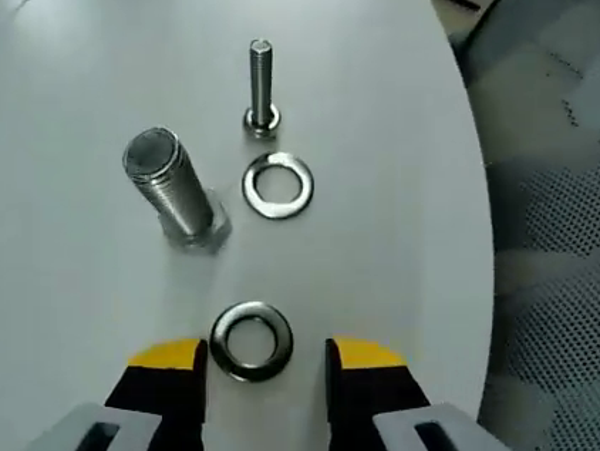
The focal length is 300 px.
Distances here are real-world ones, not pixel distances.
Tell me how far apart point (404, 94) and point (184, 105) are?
14.7cm

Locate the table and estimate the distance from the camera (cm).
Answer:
(2,216), 12.7 cm

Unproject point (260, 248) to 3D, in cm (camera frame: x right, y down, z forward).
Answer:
(-1.9, 1.1, 14.4)

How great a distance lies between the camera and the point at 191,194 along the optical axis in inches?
4.06

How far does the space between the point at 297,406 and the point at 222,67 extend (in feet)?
0.668

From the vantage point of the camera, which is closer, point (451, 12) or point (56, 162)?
point (56, 162)

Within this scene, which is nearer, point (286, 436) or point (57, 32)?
point (286, 436)

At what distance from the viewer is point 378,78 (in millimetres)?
188

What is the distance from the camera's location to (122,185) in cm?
14.4

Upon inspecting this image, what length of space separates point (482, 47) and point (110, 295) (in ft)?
1.074

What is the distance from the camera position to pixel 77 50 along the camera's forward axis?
0.176m

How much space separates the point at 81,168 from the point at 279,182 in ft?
0.396

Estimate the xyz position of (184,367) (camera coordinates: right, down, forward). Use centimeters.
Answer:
(-3.5, 4.6, 8.4)

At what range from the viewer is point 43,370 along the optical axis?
106 mm

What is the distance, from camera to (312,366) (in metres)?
0.130

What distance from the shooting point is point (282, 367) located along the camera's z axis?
0.125 metres

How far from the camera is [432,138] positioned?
0.582 ft

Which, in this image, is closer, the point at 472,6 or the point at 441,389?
the point at 441,389
